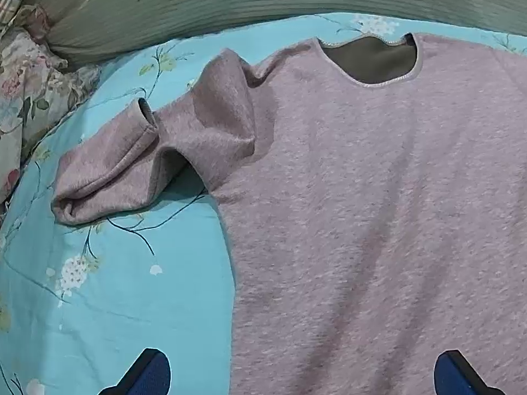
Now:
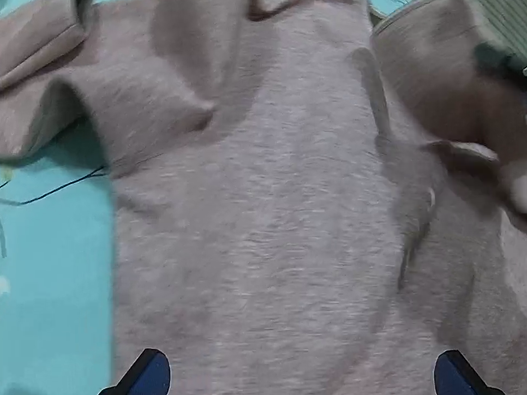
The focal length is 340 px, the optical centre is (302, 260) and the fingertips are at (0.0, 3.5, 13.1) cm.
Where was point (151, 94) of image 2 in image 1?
[216, 142]
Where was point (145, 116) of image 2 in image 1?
[218, 154]
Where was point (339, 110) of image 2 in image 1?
[326, 114]
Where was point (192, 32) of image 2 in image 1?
[223, 106]
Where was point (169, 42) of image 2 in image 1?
[211, 118]
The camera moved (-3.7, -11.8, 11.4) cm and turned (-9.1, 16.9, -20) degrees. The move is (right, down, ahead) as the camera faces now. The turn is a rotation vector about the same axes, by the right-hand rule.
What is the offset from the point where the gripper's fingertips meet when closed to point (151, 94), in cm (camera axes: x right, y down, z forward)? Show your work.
Match in image 1: (216, 142)
Lens distortion: too large to triangulate
Estimated depth ≈ 18.3 cm
Right of the camera ≈ -9.7 cm
Down from the camera ≈ -10.7 cm
From the fingertips = (right, down, depth) - fingertips = (-9.7, -10.7, 18.3) - (0.0, 3.5, 13.1) = (-9.7, -14.2, 5.2) cm
Between the fingers? no
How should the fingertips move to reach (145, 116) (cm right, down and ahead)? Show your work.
Match in image 1: (218, 154)
Lens distortion: too large to triangulate
Estimated depth ≈ 18.6 cm
Right of the camera ≈ -10.0 cm
Down from the camera ≈ -9.2 cm
From the fingertips = (right, down, depth) - fingertips = (-10.0, -9.2, 18.6) - (0.0, 3.5, 13.1) = (-10.0, -12.7, 5.5) cm
Between the fingers? no
